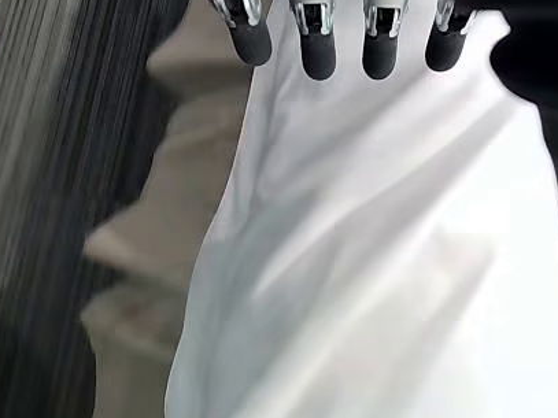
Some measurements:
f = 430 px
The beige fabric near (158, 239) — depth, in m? 0.438 metres
